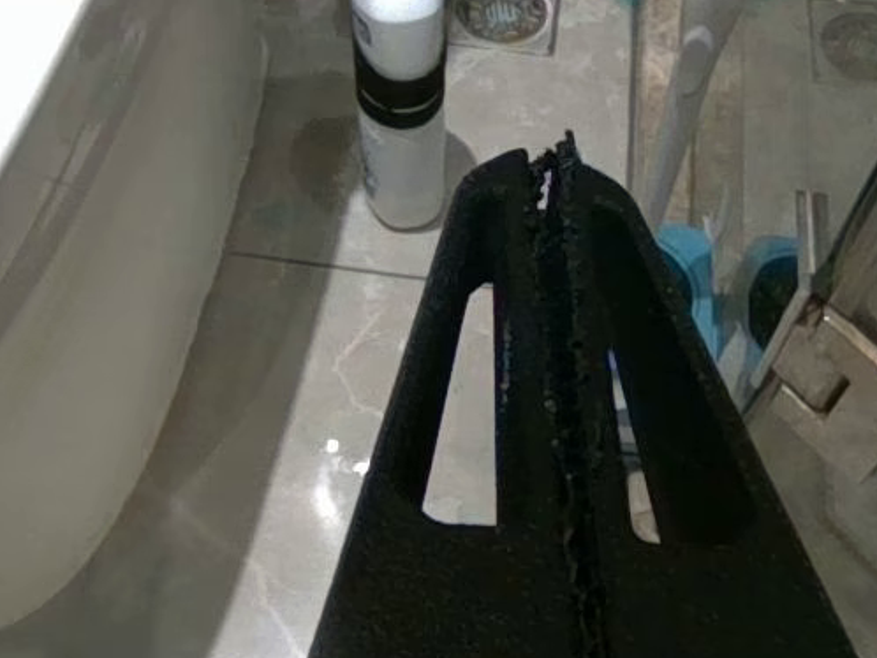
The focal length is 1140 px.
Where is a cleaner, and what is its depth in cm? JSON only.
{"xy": [400, 64], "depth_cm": 74.2}
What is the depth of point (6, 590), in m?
0.631
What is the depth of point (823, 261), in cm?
46.1
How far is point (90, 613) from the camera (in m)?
0.745
